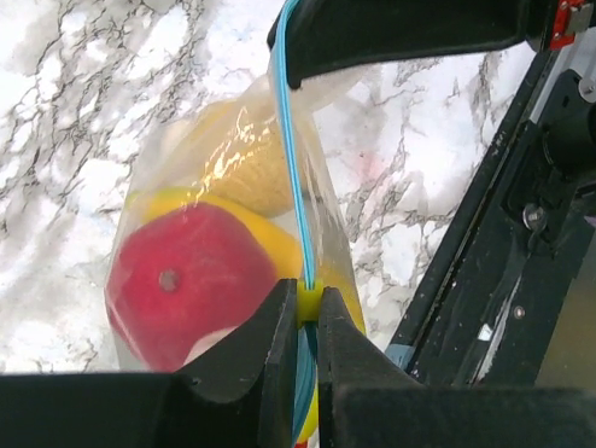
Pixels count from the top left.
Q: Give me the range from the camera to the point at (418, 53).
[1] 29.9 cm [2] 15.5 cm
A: 2
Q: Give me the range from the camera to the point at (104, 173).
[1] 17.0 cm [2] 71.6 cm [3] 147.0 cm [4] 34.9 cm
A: 4
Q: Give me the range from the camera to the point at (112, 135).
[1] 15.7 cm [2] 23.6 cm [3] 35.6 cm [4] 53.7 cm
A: 3
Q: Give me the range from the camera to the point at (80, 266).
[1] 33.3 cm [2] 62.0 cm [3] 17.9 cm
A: 1
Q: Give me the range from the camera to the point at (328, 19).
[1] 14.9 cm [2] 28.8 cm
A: 1
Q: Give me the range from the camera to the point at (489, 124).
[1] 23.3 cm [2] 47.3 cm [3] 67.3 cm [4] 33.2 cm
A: 2
